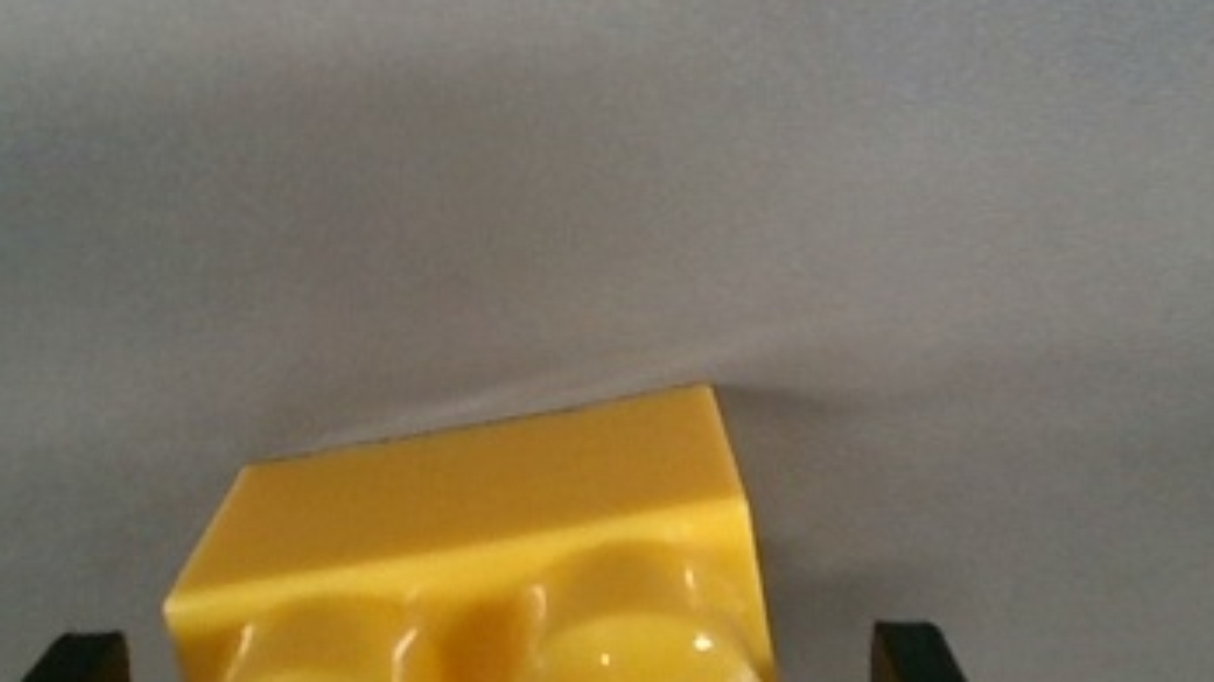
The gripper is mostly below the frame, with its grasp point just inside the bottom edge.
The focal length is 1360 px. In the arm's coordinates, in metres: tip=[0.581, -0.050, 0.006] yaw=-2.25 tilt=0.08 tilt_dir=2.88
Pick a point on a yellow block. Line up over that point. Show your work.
Yellow block: at (481, 641)
Spot straight below the gripper: (506, 664)
Offset right in the image ≈ -0.001 m
Offset up in the image ≈ 0.014 m
Image right, in the arm's axes = (cos(yaw), sin(yaw)) = (cos(-2.25), sin(-2.25)) = (-0.628, -0.778)
Image up, in the arm's axes = (-sin(yaw), cos(yaw)) = (0.778, -0.628)
Move = offset right · image right + offset up · image up = -0.001 · (-0.628, -0.778) + 0.014 · (0.778, -0.628) = (0.012, -0.008) m
Goal = tip + move = (0.581, -0.050) + (0.012, -0.008) = (0.593, -0.058) m
Length of the move = √(0.012² + (-0.008)²) = 0.014 m
Lined up before the move (within 0.02 m)? 0.014 < 0.02, so yes
